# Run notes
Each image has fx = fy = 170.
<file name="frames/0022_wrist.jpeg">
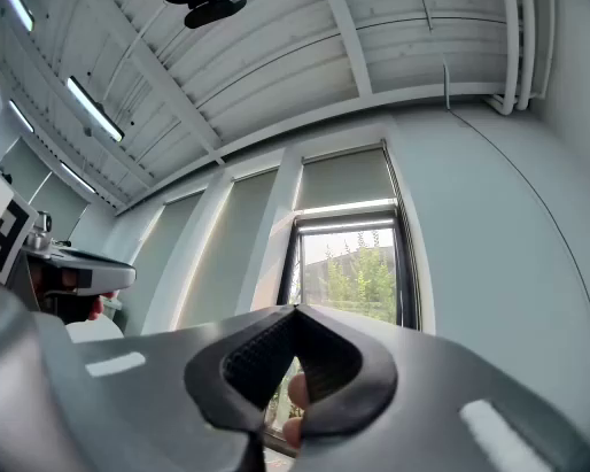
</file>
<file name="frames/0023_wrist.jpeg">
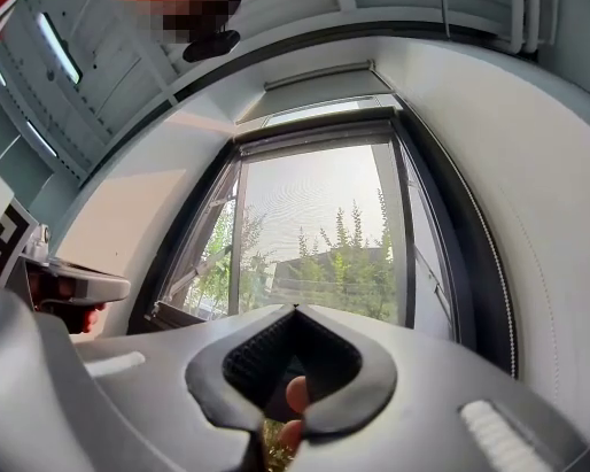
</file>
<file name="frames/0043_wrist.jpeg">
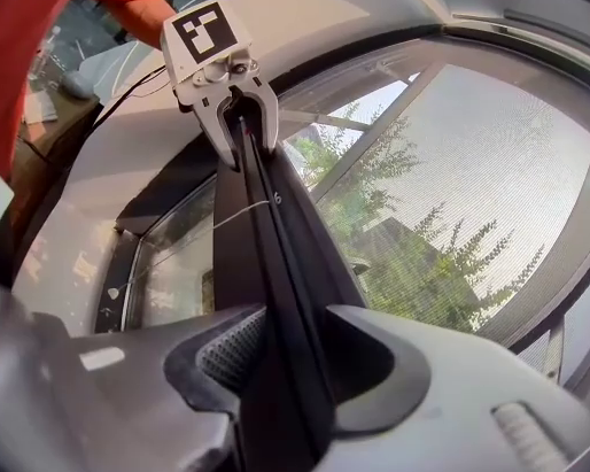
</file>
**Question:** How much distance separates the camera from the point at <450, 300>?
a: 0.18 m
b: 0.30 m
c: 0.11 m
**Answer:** b

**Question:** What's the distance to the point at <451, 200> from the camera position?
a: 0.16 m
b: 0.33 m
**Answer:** b

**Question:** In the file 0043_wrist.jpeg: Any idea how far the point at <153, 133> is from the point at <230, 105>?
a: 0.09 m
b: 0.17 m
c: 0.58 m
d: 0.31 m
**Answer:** d

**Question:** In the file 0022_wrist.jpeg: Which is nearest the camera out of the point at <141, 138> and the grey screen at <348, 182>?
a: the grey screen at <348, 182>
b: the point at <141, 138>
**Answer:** a

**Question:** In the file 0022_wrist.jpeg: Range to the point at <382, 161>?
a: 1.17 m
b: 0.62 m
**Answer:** a

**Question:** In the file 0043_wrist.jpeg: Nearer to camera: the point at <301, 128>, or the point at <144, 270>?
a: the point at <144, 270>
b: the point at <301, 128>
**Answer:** b

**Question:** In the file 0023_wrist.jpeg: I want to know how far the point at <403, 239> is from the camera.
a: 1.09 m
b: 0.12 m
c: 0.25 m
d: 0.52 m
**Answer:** d

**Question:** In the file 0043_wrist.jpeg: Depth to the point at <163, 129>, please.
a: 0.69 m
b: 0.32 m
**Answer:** b

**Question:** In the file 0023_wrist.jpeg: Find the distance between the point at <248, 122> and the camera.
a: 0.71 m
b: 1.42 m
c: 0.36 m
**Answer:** a

